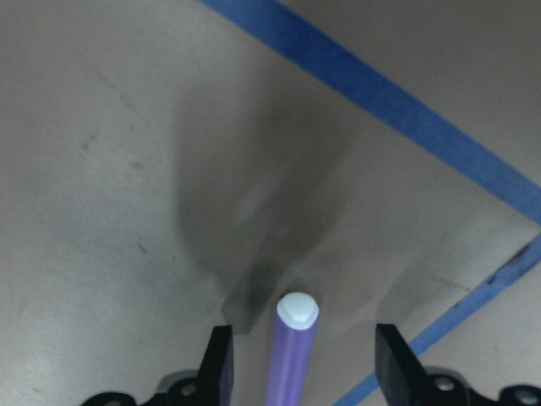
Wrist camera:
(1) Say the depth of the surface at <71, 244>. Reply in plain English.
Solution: Roughly 13.2 cm from the viewpoint.
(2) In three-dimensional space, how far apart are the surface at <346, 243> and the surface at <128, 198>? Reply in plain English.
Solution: About 7.3 cm.
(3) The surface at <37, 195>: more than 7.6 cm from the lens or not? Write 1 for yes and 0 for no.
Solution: 1
